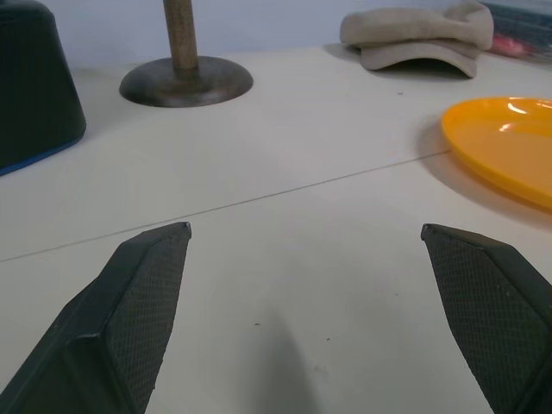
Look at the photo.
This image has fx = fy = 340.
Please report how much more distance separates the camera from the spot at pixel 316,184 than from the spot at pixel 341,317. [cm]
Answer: 9.8 cm.
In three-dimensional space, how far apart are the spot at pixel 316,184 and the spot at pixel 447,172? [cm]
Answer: 10.8 cm.
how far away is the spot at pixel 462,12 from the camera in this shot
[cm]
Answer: 49.8 cm.
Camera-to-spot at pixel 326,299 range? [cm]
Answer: 17.2 cm.
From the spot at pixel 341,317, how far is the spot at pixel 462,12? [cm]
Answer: 53.5 cm.
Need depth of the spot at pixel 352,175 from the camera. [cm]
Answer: 27.2 cm.
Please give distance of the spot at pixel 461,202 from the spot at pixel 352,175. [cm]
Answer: 8.0 cm.
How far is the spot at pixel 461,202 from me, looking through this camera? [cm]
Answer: 24.3 cm.
